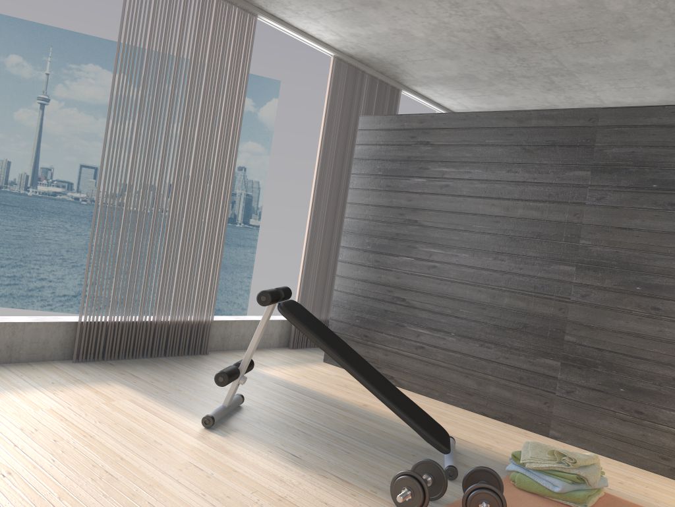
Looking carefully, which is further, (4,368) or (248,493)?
(4,368)

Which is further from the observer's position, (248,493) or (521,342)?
(521,342)

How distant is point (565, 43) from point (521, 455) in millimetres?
3075

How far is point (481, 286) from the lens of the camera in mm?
4166

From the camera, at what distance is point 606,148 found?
3.69m

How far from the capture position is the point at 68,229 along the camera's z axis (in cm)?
3097

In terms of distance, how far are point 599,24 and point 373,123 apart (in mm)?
1815

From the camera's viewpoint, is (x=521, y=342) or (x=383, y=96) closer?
(x=521, y=342)

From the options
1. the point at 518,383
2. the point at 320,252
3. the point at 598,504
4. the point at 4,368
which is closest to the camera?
the point at 598,504

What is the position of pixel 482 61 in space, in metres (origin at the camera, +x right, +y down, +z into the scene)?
(1.24, -1.65, 5.03)

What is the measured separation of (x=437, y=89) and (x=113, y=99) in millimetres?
29073

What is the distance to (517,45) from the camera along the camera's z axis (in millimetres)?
4552

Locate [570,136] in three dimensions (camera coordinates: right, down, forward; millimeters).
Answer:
(1530, -764, 3839)

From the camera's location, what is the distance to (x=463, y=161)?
4.33 metres

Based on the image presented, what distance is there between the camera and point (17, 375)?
11.2ft

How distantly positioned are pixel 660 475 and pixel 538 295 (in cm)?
124

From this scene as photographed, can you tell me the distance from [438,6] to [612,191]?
1.72m

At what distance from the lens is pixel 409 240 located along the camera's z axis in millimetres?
4589

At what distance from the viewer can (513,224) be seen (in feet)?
13.3

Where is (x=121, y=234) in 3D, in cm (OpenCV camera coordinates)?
(-148, -13, 402)

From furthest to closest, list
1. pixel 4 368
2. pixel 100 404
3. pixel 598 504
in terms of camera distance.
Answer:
pixel 4 368 → pixel 100 404 → pixel 598 504

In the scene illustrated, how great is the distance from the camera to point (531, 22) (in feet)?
13.4

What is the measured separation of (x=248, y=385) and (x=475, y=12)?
9.87 feet
